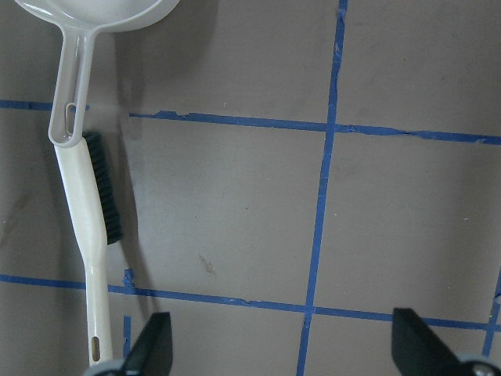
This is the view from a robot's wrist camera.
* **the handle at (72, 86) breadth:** 3 cm.
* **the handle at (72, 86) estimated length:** 13 cm.
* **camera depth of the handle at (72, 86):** 38 cm.
